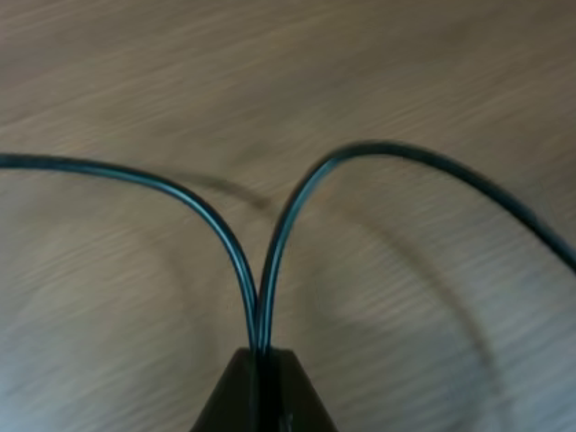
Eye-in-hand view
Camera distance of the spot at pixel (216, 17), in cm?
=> about 15.0 cm
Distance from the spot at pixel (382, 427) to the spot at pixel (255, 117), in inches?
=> about 3.7 in
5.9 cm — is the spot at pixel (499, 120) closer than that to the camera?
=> no
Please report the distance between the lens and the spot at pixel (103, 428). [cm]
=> about 11.0 cm
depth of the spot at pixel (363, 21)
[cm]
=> about 15.4 cm
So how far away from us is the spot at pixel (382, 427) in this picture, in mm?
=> about 116 mm
